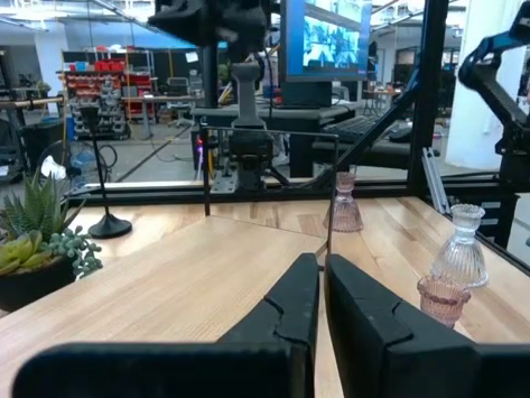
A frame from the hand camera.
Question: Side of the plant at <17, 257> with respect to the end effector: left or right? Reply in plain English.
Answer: Horizontally, the plant at <17, 257> is offset from the gripper to the left.

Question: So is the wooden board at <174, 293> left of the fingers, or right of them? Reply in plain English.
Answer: Relative to the gripper, the wooden board at <174, 293> is on the left.

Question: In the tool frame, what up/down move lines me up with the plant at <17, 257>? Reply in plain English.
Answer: For the arm to point straight at the plant at <17, 257>, its up/down shift in gripper coordinates is 13.0 cm down.

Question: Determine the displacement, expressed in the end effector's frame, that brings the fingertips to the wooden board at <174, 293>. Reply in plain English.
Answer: Using the gripper's own axes, the move from the fingertips to the wooden board at <174, 293> is 12.8 cm to the left, 15.7 cm down and 22.3 cm forward.

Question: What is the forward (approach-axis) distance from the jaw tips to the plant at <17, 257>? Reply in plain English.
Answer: Counting only the direction the gripper points, the plant at <17, 257> is ahead of the jaw tips by 24.9 cm.

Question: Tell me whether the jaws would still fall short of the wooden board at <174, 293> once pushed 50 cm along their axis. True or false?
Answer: False.

